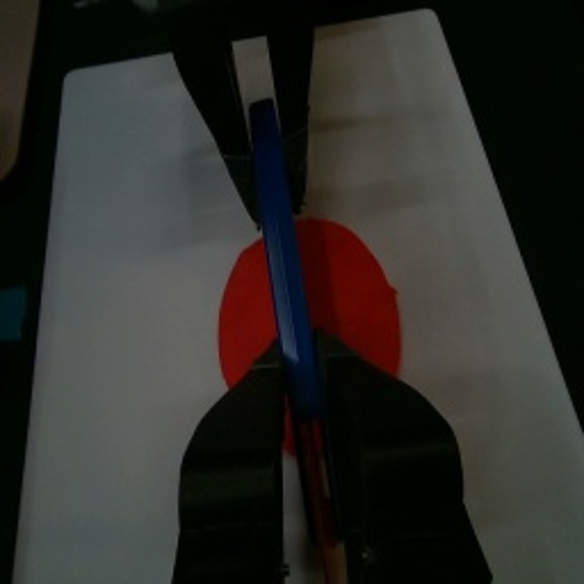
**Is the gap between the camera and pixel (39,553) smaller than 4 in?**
No.

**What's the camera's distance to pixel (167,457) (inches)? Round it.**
6 in.

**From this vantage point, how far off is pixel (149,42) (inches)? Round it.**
9 in.

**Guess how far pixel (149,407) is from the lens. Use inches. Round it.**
7 in.

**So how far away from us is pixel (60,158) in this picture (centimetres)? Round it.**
21 cm.

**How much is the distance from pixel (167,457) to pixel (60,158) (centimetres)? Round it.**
15 cm.

